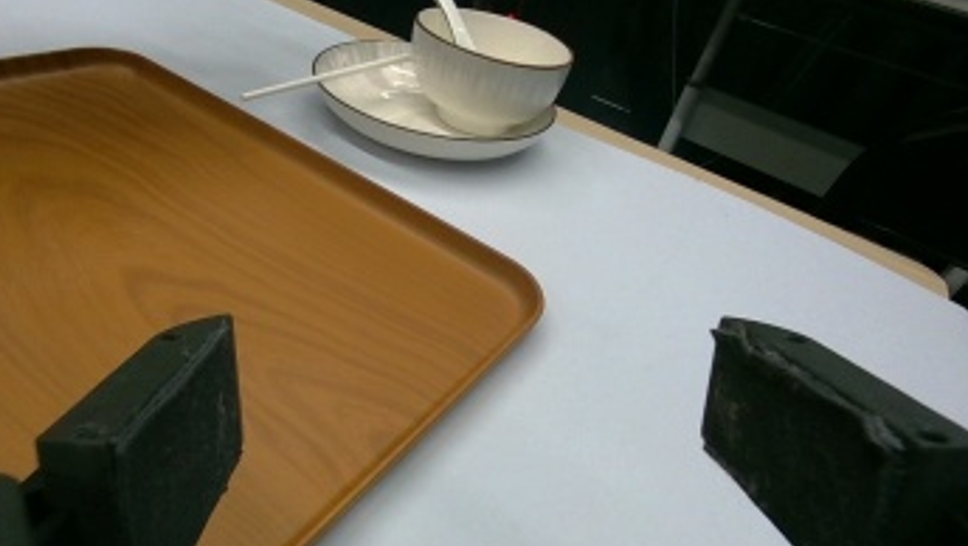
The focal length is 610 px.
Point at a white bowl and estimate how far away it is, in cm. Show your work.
Position in the image: (493, 85)
Edge pixels: (412, 55), (559, 92)
Span in the image = √((559 − 412)² + (92 − 55)²) = 152 px
Real span ≈ 10.5 cm
Depth = focal length × real span / span in the image = 610 × 10.5 / 152 = 42.1 cm
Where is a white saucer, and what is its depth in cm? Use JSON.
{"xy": [389, 91], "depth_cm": 47.7}
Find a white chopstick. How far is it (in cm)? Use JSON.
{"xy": [350, 71], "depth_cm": 42.8}
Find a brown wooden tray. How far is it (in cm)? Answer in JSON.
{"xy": [71, 206], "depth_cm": 30.1}
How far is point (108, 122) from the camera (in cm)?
36.9
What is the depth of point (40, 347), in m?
0.232
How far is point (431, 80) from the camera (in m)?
0.416
